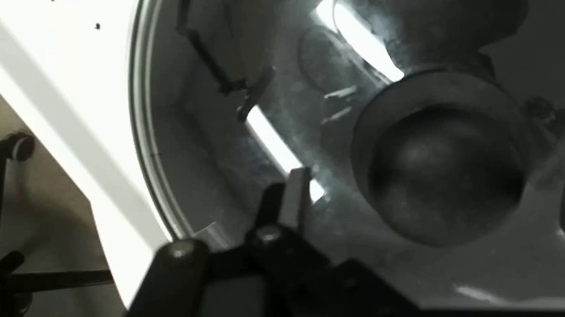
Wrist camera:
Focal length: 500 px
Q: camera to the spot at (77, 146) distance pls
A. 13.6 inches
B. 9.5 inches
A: A
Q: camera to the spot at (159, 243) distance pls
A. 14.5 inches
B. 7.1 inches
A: A
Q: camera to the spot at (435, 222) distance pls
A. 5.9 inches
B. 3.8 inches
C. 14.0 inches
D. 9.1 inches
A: A
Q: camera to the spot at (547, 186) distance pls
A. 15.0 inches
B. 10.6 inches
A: B
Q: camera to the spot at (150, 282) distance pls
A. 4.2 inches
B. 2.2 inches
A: A
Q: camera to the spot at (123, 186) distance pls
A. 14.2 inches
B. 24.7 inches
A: A
